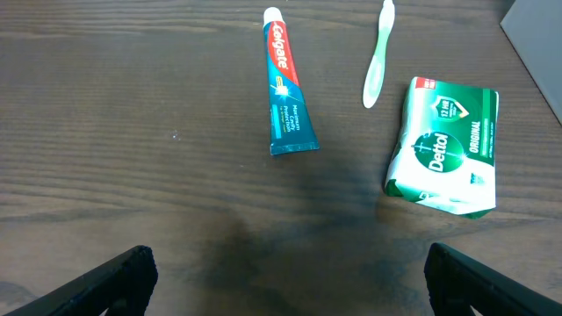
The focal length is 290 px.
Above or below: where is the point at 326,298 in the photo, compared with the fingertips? Below
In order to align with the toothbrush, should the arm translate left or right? Right
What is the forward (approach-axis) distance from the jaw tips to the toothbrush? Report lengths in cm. 16.4 cm
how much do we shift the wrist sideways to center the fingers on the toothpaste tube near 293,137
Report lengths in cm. 0.8 cm to the right
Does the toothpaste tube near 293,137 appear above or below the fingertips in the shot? Above
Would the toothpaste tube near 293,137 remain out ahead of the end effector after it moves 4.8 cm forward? Yes
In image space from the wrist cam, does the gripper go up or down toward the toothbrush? Up
